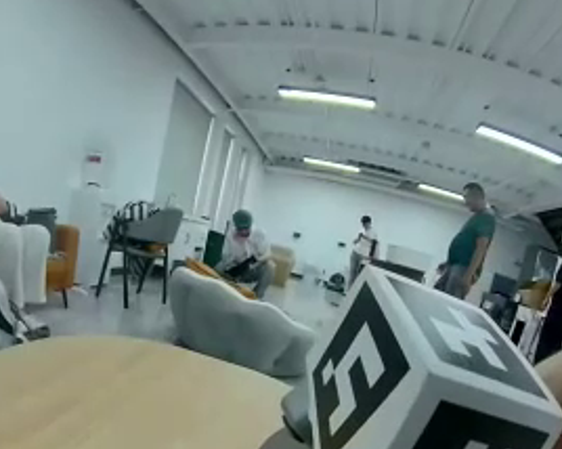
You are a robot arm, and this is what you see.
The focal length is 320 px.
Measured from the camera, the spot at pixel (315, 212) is 539.2cm away.
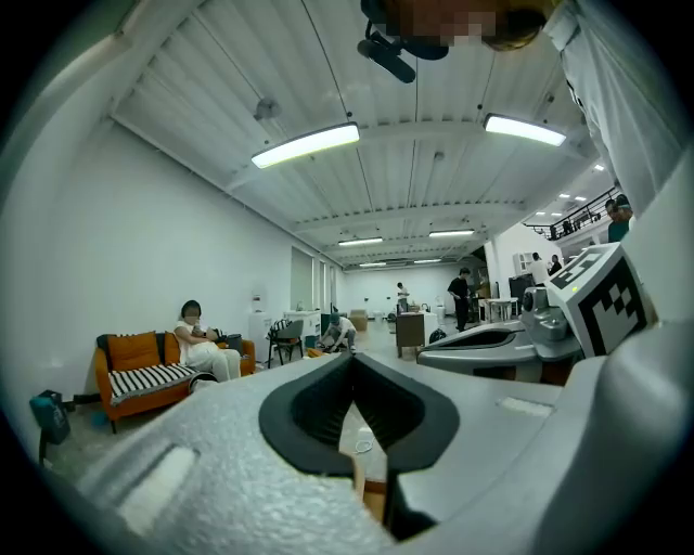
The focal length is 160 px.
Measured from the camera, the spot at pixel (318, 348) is 328.0cm away.
